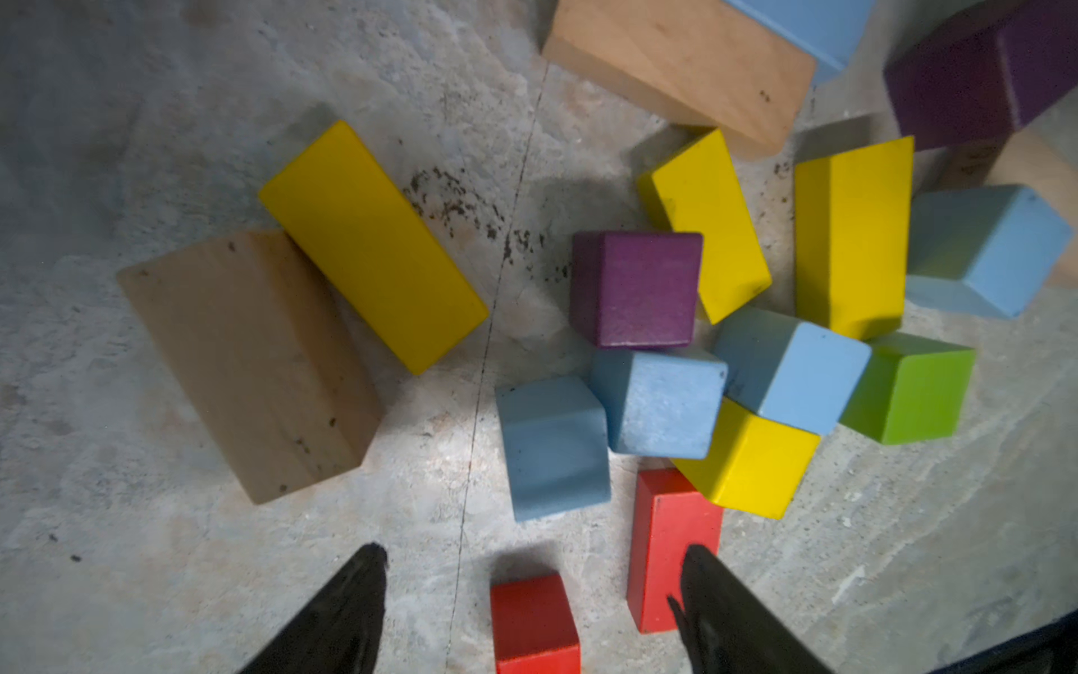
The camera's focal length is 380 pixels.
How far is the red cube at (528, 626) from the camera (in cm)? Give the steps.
Physical size ~ 2.9 cm
Opposite edges: (493, 629), (574, 623)
Size in the image = sqrt((574 - 493)**2 + (629 - 623)**2) = 81 px
Distance = focal length * physical size / size in the image = 380 * 2.9 / 81 = 13.6 cm
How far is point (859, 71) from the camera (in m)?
0.125
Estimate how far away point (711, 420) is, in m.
0.112
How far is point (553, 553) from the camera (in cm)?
15.2
